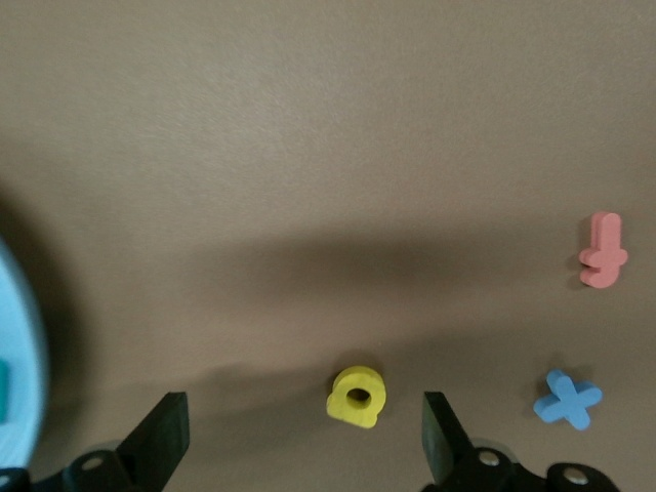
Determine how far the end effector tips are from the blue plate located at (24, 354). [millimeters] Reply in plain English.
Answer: Straight-line range from the fingertips to the blue plate located at (24, 354): 118 mm.
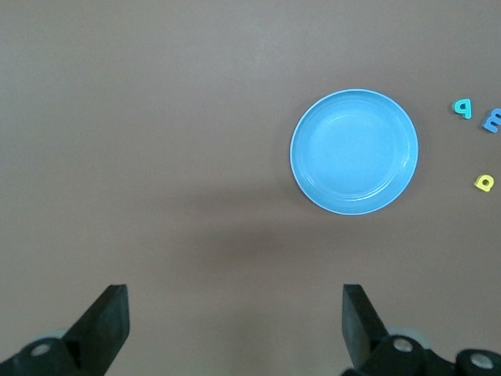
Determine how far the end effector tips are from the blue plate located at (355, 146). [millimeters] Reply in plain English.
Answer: Straight-line range from the fingertips to the blue plate located at (355, 146): 448 mm.
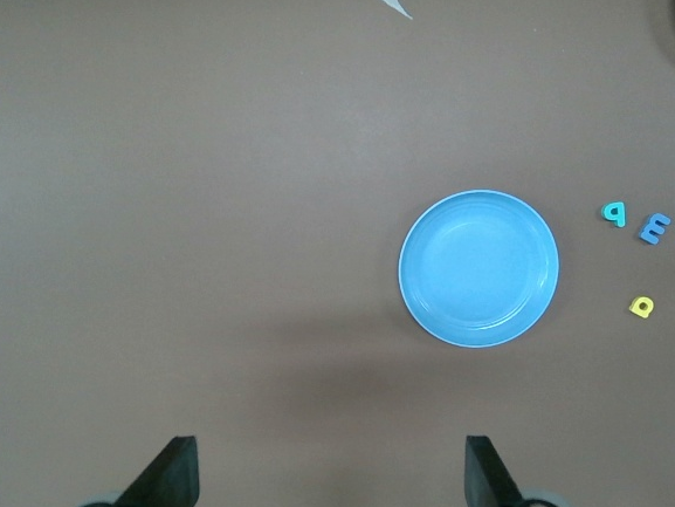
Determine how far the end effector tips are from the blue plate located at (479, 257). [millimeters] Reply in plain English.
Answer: Straight-line range from the fingertips to the blue plate located at (479, 257): 447 mm.
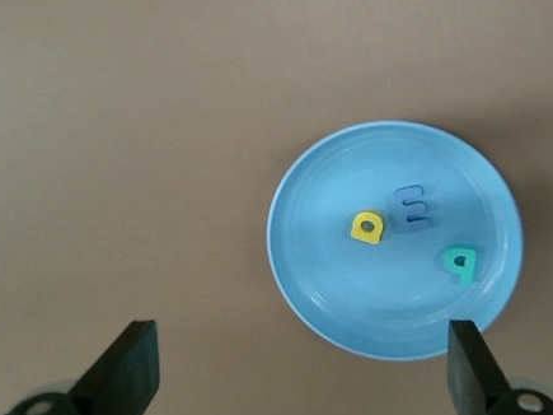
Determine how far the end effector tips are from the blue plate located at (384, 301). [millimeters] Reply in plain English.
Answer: Straight-line range from the fingertips to the blue plate located at (384, 301): 260 mm.
